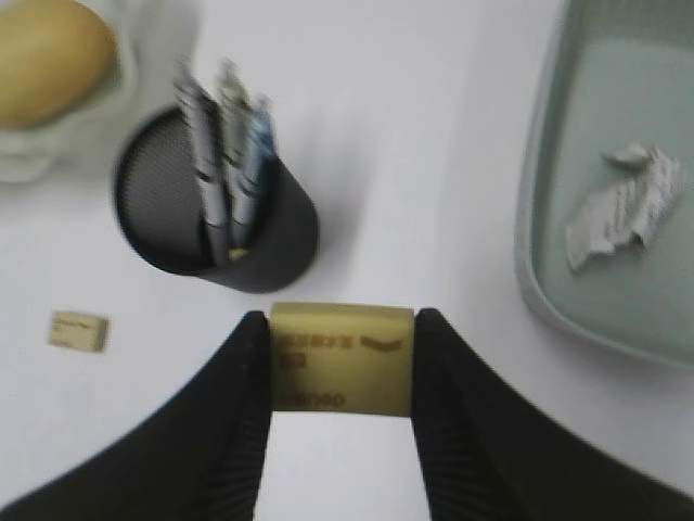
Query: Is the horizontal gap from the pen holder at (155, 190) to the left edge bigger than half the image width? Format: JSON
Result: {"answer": "no"}
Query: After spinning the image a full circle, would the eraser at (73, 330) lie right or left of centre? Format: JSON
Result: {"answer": "left"}
